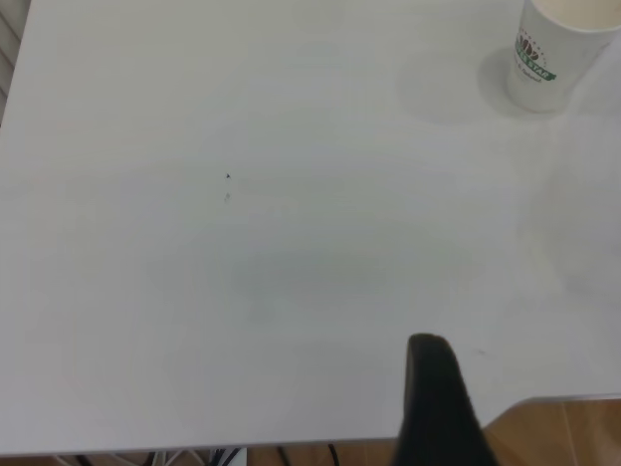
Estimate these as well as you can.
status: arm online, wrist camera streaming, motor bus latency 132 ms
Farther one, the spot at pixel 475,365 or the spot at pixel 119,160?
The spot at pixel 119,160.
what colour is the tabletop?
It's white, looking slightly grey in this light.
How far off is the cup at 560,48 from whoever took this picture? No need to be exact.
Maybe 472 mm.
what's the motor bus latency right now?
The motor bus latency is 132 ms.
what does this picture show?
A mostly bare white tabletop seen from above, with a printed cup near the top right corner and a blurry dark gripper finger at the bottom edge.
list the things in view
A white table, a cup, a dark gripper finger, some cables and a brown wood-like surface below the table edge.
